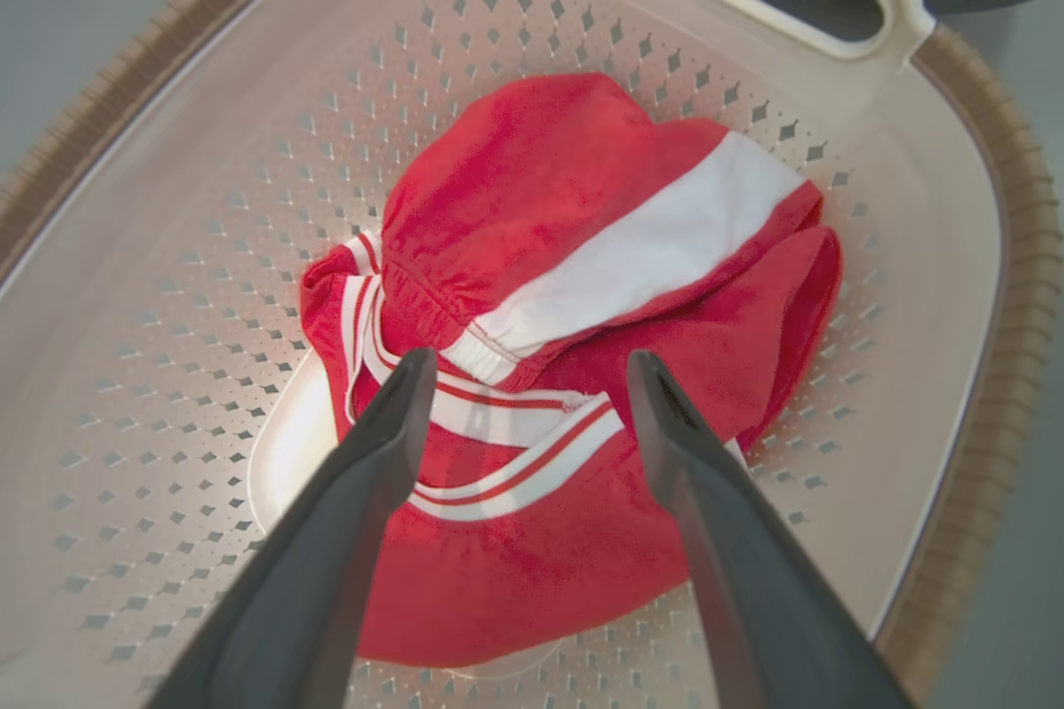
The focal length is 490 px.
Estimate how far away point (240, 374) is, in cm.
20.1
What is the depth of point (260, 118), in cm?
15.2
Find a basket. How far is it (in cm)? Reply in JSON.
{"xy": [108, 407], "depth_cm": 14.9}
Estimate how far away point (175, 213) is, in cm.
14.4
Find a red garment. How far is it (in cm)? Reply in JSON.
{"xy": [599, 234], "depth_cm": 17.9}
